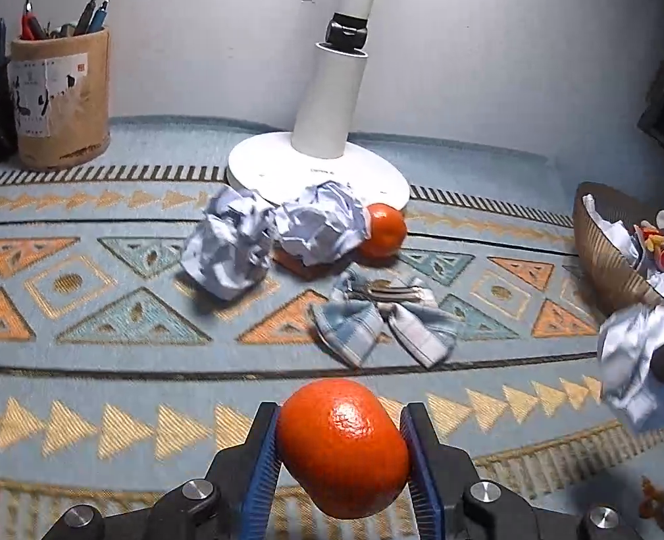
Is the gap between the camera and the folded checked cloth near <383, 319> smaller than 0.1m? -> Nope.
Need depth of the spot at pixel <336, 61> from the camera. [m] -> 0.304m.
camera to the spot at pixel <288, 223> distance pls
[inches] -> 9.4in.
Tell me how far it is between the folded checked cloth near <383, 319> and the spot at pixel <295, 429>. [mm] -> 148mm.
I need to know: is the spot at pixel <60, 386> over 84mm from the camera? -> Yep.
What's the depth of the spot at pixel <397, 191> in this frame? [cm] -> 34.2cm.
